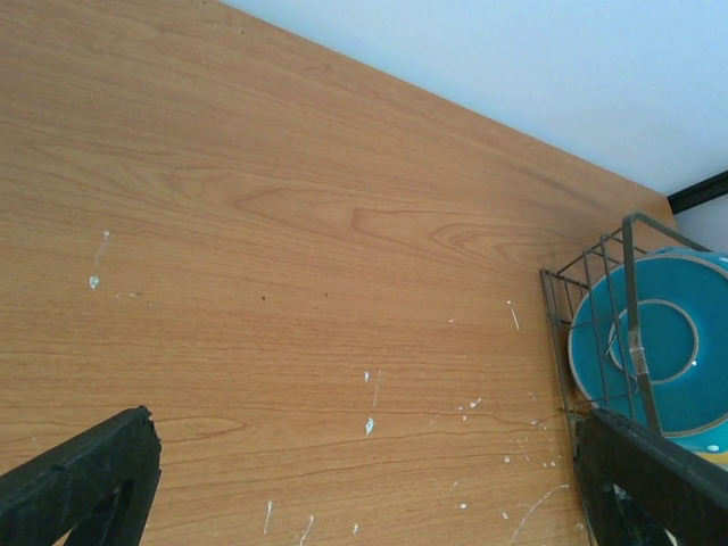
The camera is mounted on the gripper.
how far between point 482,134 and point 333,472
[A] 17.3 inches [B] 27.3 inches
[A] 17.3 inches
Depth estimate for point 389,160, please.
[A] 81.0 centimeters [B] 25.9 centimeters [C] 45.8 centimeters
[C] 45.8 centimeters
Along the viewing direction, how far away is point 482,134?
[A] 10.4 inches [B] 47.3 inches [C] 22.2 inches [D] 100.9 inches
[C] 22.2 inches
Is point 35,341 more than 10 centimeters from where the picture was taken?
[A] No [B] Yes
[B] Yes
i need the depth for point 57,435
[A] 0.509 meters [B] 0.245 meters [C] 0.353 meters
[B] 0.245 meters
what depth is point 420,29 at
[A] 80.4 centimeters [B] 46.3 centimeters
[B] 46.3 centimeters
